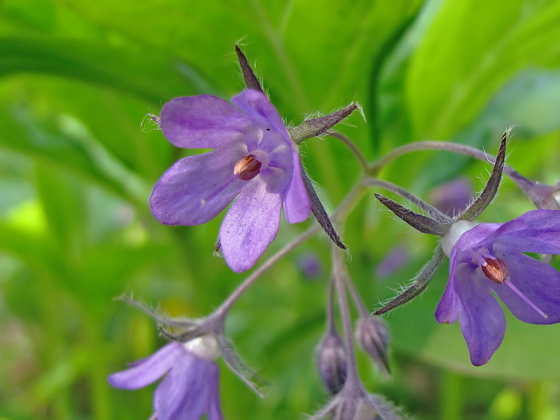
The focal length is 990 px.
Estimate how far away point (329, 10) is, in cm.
10.2
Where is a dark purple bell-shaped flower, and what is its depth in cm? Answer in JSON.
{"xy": [181, 383], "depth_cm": 9.9}
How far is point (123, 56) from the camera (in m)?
0.11
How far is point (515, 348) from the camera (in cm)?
10.9
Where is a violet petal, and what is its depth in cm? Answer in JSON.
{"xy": [478, 314], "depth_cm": 8.7}
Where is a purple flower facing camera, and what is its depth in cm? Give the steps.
Pixel: (231, 173)
Edges: (200, 95), (263, 251)
Apparent size = √((263 − 200)² + (251 − 95)²) = 168 px
True size ≈ 1.5 cm
Depth = focal length × true size / apparent size = 990 × 1.5 / 168 = 8.8 cm
